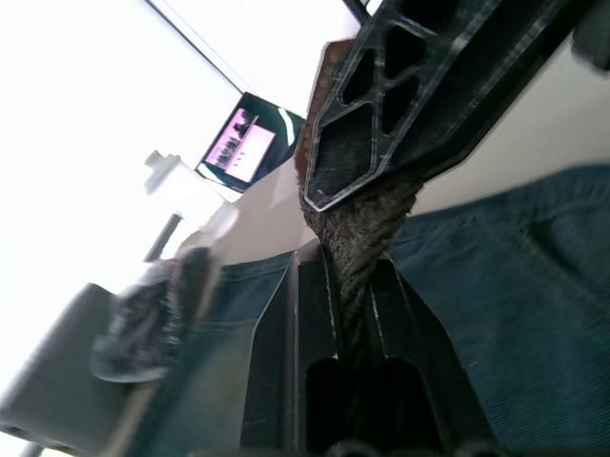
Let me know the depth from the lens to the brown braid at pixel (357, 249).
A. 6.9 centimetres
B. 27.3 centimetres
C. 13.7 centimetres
A
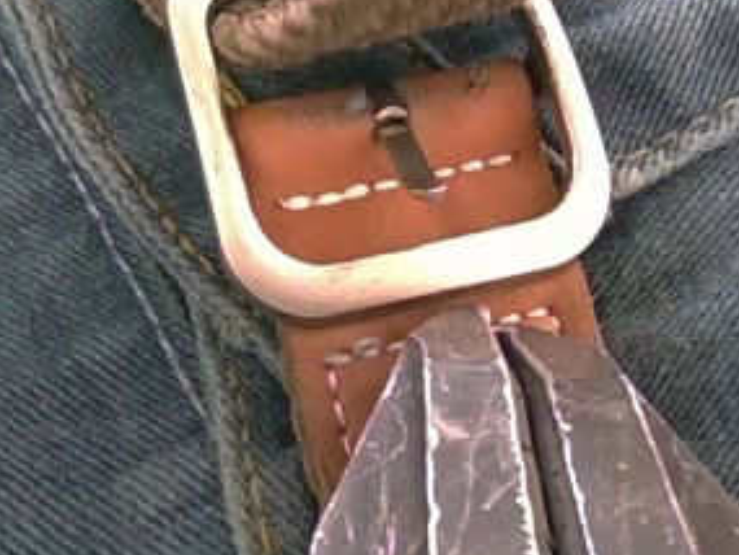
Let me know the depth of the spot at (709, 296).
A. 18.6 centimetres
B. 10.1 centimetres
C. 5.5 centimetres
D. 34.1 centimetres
B
